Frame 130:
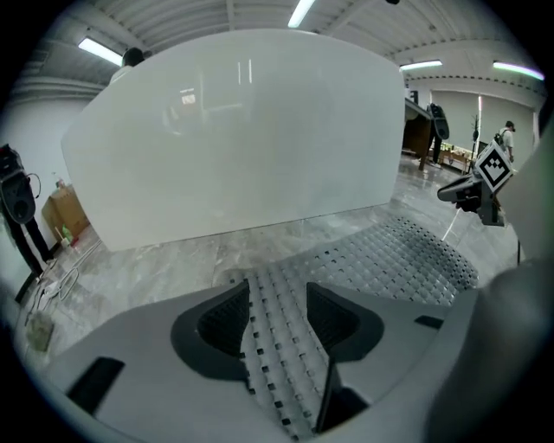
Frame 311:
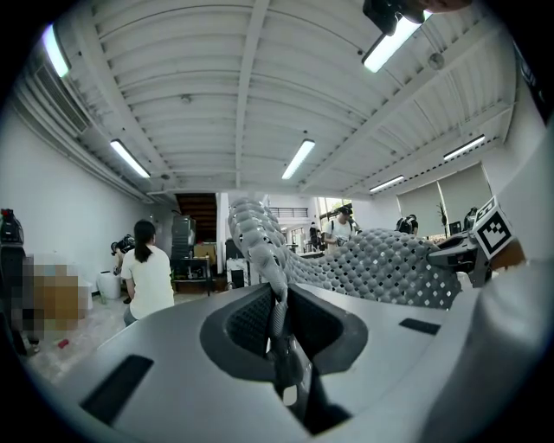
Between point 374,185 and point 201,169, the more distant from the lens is point 374,185.
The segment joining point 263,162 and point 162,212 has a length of 3809 millimeters.
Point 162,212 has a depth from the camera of 3557 millimeters.
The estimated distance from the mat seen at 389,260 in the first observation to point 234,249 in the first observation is 392 millimeters.
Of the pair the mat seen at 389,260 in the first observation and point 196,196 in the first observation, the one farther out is point 196,196 in the first observation.
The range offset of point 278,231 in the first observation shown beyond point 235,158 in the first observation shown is 87 millimeters.
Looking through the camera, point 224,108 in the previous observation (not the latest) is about 232 millimeters away.
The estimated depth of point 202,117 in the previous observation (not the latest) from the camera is 230 millimeters.
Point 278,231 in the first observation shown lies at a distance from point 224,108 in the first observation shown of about 349 millimeters.
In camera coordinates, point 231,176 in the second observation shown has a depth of 3087 millimeters.
